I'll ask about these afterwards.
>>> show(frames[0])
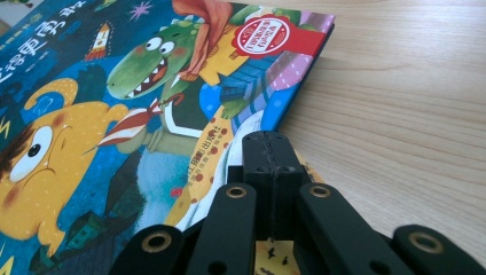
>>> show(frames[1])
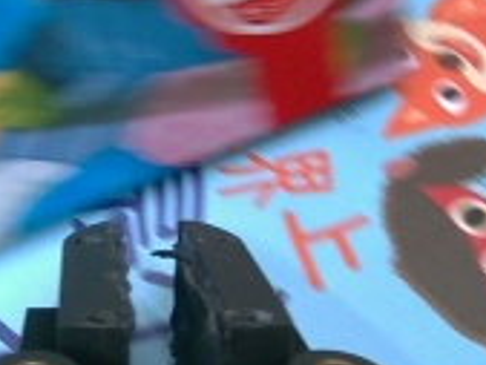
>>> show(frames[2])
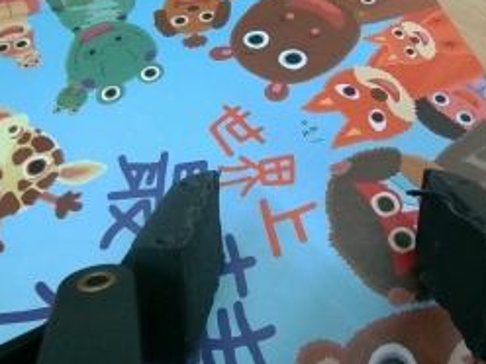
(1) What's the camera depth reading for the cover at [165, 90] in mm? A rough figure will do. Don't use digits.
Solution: one hundred forty-one millimetres
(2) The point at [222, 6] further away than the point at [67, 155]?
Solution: yep
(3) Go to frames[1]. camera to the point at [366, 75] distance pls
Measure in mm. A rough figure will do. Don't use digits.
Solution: one hundred forty-one millimetres
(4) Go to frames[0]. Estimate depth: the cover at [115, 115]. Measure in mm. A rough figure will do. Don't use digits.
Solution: one hundred thirty-two millimetres
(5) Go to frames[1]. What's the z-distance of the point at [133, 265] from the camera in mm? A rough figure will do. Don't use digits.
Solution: one hundred sixteen millimetres
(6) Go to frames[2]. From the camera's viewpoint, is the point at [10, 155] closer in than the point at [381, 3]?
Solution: yep
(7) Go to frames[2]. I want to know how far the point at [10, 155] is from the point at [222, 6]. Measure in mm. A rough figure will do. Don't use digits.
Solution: eighty-eight millimetres
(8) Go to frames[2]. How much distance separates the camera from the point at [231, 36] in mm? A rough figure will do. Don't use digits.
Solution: one hundred fifty-one millimetres
